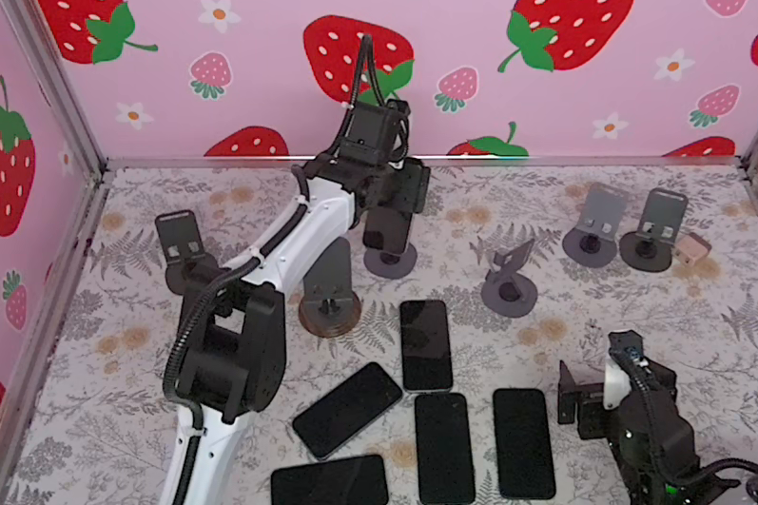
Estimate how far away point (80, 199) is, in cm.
124.3
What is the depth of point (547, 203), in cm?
118.2
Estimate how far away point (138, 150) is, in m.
1.245
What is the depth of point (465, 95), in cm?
117.3
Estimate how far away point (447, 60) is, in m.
1.122
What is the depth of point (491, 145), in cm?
124.6
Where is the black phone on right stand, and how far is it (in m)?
(523, 457), 0.894 m
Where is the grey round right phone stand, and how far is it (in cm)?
(592, 241), 110.4 cm
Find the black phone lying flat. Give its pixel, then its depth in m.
(445, 477), 0.881 m
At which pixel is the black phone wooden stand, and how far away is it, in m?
(368, 392), 0.952 m
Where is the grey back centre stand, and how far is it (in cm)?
(399, 262), 110.6 cm
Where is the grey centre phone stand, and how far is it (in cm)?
(506, 289), 104.3 cm
